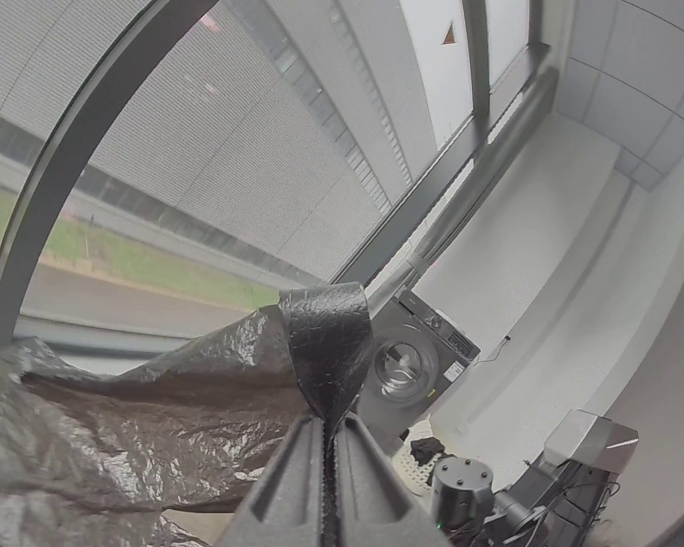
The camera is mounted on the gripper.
What's the range from the camera to the spot at (143, 116), in metres? Number only. 0.51
Does the gap between the lens and the spot at (132, 226) exceed 1 m? Answer yes or no. no
Taking depth into account, what's the distance between the spot at (143, 116) and the spot at (132, 226), in metres? Number only. 0.29
In this picture, how far from the camera is the spot at (497, 332), in metres? Number only. 1.89
Tell me the distance from the viewpoint to the spot at (446, 240). In metres, please. Number only. 1.93
How much distance separates the camera from the spot at (475, 257), in metres? Number only. 2.01
distance camera the spot at (568, 165)
In metres, please. Number only. 1.91
